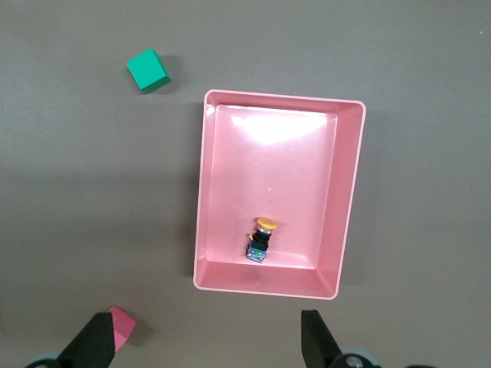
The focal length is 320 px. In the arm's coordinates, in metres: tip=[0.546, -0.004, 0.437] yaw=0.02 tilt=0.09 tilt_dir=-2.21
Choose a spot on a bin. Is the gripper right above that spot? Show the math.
Bin: pixel (349, 190)
Spot straight below the gripper: (233, 187)
Offset right in the image: about 0.183 m
Offset up in the image: about 0.011 m
Image right, in the arm's axes = (cos(yaw), sin(yaw)) = (cos(0.02), sin(0.02)) = (1.000, 0.020)
Image up, in the arm's axes = (-sin(yaw), cos(yaw)) = (-0.020, 1.000)
Move = offset right * image right + offset up * image up = 0.183 * (1.000, 0.020) + 0.011 * (-0.020, 1.000) = (0.183, 0.015) m
Goal = tip + move = (0.546, -0.004) + (0.183, 0.015) = (0.729, 0.011) m
Length of the move = sqrt(0.183^2 + 0.015^2) = 0.184 m
Lined up (within 0.02 m)? 0.184 >= 0.02, so no
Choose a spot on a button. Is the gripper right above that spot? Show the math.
Button: pixel (261, 240)
Spot straight below the gripper: (233, 187)
Offset right in the image: about 0.051 m
Offset up in the image: about -0.094 m
Image right, in the arm's axes = (cos(yaw), sin(yaw)) = (cos(0.02), sin(0.02)) = (1.000, 0.020)
Image up, in the arm's axes = (-sin(yaw), cos(yaw)) = (-0.020, 1.000)
Move = offset right * image right + offset up * image up = 0.051 * (1.000, 0.020) + (-0.094) * (-0.020, 1.000) = (0.053, -0.093) m
Goal = tip + move = (0.546, -0.004) + (0.053, -0.093) = (0.599, -0.097) m
Length of the move = sqrt(0.053^2 + (-0.093)^2) = 0.107 m
Lined up (within 0.02 m)? 0.107 >= 0.02, so no
